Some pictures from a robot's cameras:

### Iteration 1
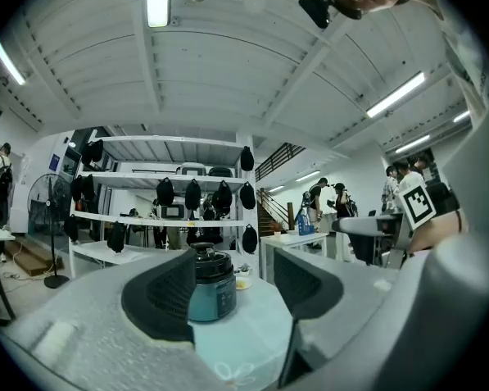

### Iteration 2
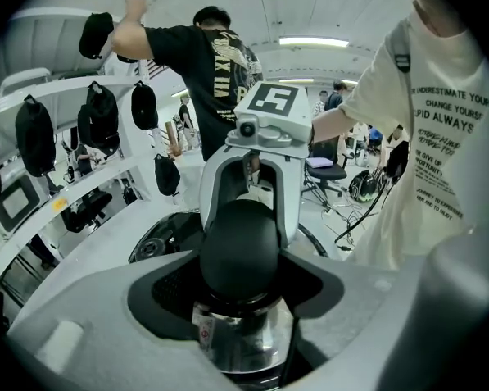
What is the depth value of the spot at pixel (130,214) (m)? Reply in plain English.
That's 0.77 meters.
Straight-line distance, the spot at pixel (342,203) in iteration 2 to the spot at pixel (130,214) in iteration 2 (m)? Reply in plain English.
Close to 2.44 meters.
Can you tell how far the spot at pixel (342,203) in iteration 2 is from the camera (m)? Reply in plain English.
1.54 meters from the camera.
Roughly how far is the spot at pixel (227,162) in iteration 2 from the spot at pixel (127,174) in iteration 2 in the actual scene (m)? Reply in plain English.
approx 1.26 meters
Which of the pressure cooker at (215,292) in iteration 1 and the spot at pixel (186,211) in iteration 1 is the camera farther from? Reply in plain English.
The farther one is the spot at pixel (186,211) in iteration 1.
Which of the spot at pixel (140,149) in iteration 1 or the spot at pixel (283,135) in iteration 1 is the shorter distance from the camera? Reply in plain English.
The spot at pixel (140,149) in iteration 1, by the look of it.
